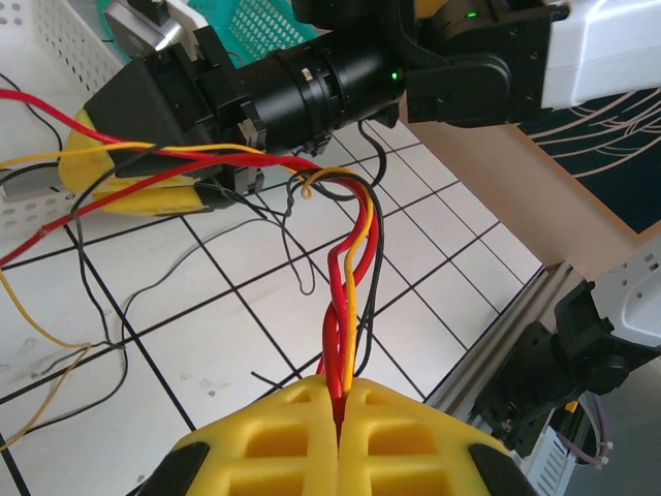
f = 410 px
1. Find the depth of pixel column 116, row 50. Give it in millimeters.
Approximately 536 mm.
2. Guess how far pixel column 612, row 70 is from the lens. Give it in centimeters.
Approximately 21.0 cm.
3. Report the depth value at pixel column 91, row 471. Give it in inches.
Approximately 10.5 in.
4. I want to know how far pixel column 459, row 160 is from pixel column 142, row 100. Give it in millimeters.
Approximately 693 mm.
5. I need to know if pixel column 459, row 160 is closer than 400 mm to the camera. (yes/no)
No.
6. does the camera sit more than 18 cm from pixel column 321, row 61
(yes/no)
Yes.
